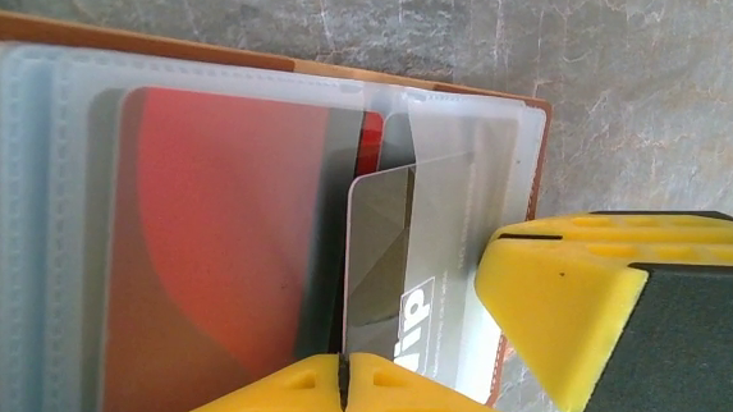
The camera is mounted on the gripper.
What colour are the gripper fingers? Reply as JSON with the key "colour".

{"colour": "yellow"}

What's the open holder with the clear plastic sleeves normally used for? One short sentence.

It's used to store and carry cards.

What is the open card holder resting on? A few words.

a grey stone-look surface

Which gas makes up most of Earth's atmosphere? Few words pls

nitrogen

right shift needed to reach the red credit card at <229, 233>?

no

